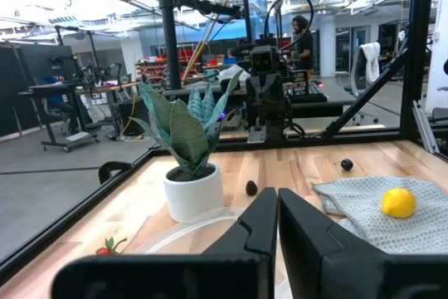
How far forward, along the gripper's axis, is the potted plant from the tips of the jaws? 272 millimeters
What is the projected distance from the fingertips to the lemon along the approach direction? 232 millimeters
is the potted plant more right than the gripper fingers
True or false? False
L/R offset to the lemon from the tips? Right 192 millimeters
